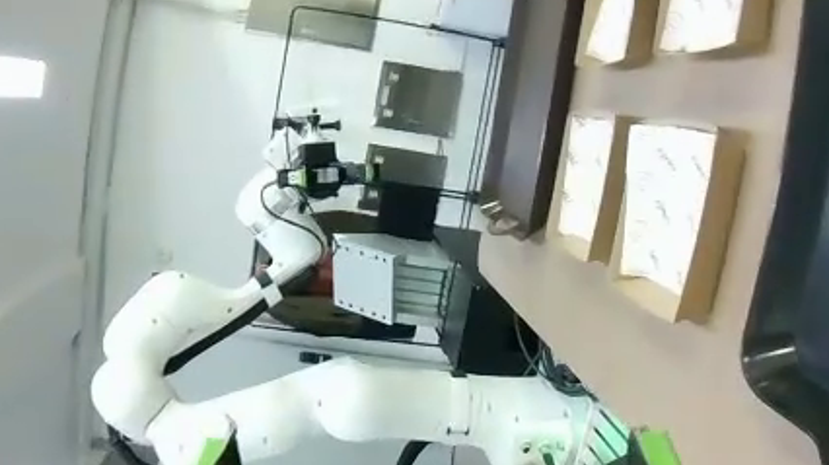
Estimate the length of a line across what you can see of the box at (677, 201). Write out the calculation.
Actual size ≈ 14.6 cm
Opposite edges: (662, 317), (688, 128)
Size in the image = √((688 − 662)² + (317 − 128)²) = 191 px
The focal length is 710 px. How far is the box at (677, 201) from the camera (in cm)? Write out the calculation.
Distance from the camera = focal length × actual size / size in the image = 710 × 14.6 / 191 = 54.3 cm
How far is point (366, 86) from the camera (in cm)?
459.4
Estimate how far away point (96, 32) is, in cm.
385.0
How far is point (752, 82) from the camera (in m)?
0.462
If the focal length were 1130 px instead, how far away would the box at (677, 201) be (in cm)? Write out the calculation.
Distance from the camera = focal length × actual size / size in the image = 1130 × 14.6 / 191 = 86.4 cm
